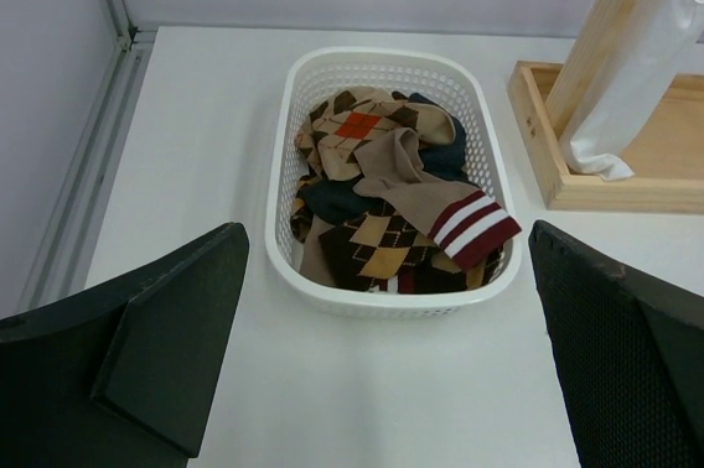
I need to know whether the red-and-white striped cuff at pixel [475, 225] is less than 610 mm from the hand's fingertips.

yes

